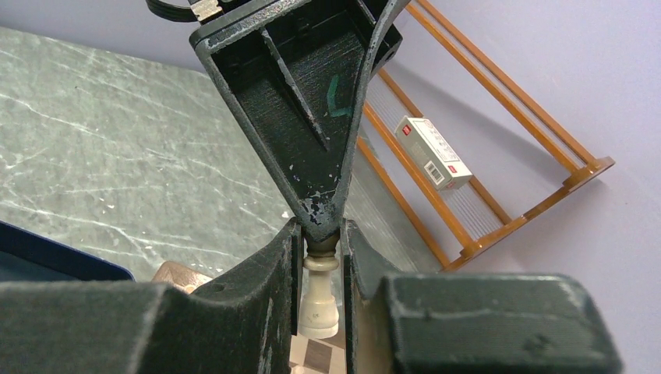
Checking the surface at (155, 110) against the surface at (394, 202), the farther from the camera turns out to be the surface at (394, 202).
As the crow flies, the surface at (310, 291) to the surface at (394, 202) is 54 centimeters.
From the lens, the surface at (44, 65) is about 47 centimeters away.
Of the surface at (310, 291) and the surface at (18, 130), the camera is farther from the surface at (18, 130).
The depth of the surface at (304, 220) is 13 centimeters.
The camera is separated from the surface at (619, 82) by 42 centimeters.
The direct distance between the surface at (18, 130) and the surface at (619, 82) works out to 73 centimeters.
